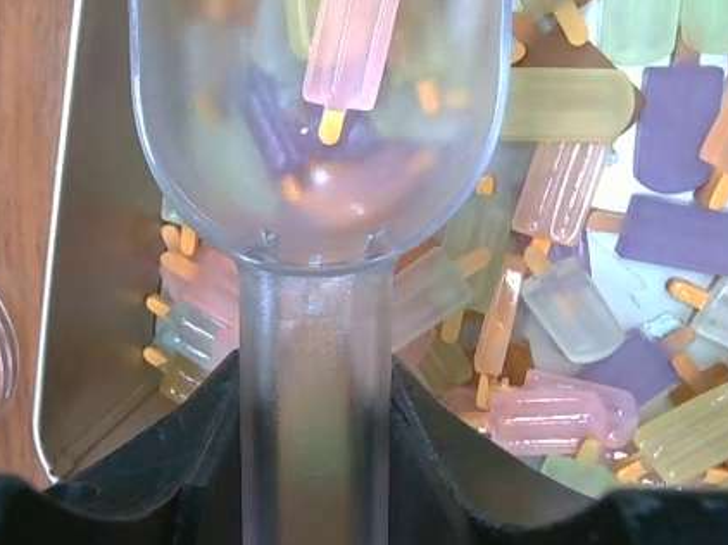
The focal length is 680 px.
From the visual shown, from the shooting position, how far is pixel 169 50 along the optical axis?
105mm

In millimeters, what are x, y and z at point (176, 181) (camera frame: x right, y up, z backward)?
(-30, 14, -106)

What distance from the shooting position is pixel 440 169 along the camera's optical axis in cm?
10.9

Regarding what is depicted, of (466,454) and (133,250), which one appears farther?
(133,250)

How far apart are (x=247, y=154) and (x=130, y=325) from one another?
8.0 cm

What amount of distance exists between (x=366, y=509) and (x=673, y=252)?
88mm

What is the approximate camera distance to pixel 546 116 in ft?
0.481

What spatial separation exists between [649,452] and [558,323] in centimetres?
3.7

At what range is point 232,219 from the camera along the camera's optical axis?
0.107m

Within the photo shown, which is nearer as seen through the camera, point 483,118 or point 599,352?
point 483,118

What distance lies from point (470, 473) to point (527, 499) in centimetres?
1.1

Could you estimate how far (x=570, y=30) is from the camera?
141 mm

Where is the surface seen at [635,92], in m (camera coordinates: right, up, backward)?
(0.056, 0.037, -0.144)

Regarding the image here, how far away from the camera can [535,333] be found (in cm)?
16.1

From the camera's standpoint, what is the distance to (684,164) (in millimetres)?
145

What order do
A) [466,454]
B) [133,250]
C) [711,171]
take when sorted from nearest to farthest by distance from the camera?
[466,454] → [711,171] → [133,250]

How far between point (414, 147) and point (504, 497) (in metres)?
0.056

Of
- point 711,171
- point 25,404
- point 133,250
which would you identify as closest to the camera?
point 711,171

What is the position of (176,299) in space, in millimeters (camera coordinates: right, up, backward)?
(-48, -7, -172)

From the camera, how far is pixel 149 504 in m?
0.069

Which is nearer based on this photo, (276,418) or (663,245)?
(276,418)

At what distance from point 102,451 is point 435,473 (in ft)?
0.320

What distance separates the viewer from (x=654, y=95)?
14.3 centimetres
